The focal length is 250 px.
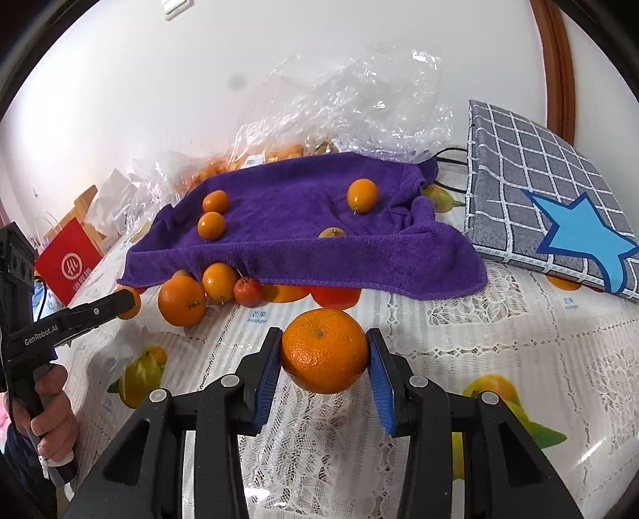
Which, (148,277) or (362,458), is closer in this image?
(362,458)

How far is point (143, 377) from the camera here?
150 millimetres

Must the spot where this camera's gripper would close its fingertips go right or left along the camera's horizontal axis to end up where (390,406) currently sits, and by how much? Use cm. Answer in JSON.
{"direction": "right", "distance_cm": 1.9}

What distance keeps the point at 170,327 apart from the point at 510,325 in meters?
0.27

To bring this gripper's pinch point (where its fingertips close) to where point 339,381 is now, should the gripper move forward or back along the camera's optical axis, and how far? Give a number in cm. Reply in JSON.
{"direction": "back", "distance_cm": 3.7}

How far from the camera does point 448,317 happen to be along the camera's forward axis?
14.5cm

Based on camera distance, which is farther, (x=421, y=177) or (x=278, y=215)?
(x=278, y=215)

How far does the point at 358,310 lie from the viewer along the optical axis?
0.549 ft

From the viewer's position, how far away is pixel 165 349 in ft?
0.56

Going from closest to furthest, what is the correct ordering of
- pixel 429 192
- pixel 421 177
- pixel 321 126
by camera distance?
pixel 421 177, pixel 429 192, pixel 321 126

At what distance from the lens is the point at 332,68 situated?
35.8 cm

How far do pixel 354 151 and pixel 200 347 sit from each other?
29.0 cm

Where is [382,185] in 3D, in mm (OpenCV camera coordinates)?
(71, -106, 280)

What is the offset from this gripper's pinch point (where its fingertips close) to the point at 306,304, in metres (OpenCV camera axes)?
(-0.014, -0.013, 0.052)

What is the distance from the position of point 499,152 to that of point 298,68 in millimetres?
401

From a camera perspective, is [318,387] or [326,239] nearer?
[318,387]

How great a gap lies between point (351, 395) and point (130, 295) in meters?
0.19

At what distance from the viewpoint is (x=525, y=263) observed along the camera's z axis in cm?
14.5

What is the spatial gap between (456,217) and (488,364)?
15.8 centimetres

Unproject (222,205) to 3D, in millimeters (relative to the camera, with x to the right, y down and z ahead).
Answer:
(-141, -93, 313)

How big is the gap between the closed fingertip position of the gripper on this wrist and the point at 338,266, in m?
0.06

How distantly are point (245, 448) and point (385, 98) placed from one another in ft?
1.34

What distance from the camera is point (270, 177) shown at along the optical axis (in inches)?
13.69

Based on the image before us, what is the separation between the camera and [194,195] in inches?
13.53

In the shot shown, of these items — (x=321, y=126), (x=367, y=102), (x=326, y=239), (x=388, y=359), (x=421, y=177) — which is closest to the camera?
(x=388, y=359)

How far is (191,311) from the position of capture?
0.559 ft

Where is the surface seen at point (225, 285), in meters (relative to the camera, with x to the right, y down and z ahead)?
(-0.078, 0.010, 0.186)
